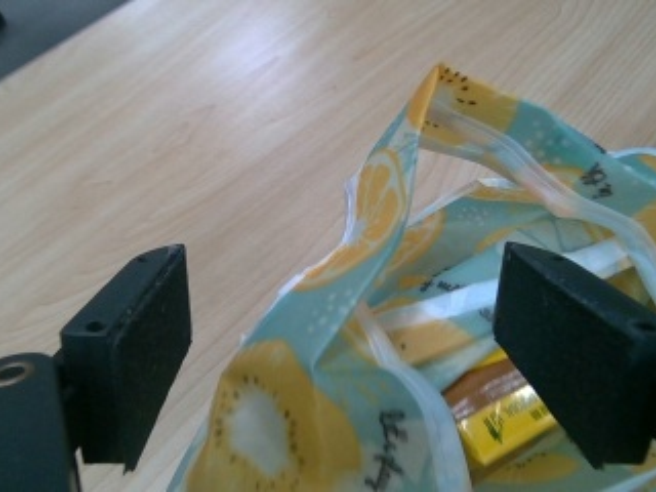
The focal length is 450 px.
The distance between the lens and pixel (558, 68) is 13.4 inches.
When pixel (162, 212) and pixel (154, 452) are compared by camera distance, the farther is pixel (162, 212).
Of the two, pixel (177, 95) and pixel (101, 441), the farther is pixel (177, 95).
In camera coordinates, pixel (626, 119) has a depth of 12.2 inches.
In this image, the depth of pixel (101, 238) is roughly 11.4 inches.
